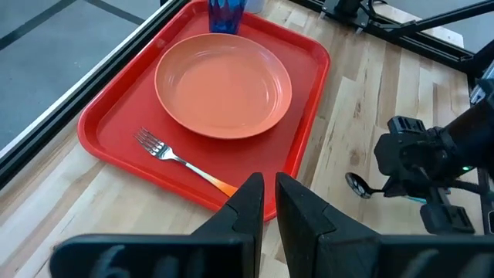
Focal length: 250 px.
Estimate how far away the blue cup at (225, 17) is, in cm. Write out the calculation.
Physical size ~ 6.7 cm
Edge pixels: (209, 17), (241, 17)
Apparent size = 241 - 209 = 32 px
Distance from the camera = focal length * physical size / apparent size = 250 * 6.7 / 32 = 52.3 cm
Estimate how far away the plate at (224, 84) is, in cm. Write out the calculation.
Physical size ~ 24.6 cm
Edge pixels: (155, 86), (291, 86)
Apparent size = 291 - 155 = 136 px
Distance from the camera = focal length * physical size / apparent size = 250 * 24.6 / 136 = 45.2 cm
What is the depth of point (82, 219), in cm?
33.9
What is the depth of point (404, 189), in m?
0.357
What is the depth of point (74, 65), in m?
1.517
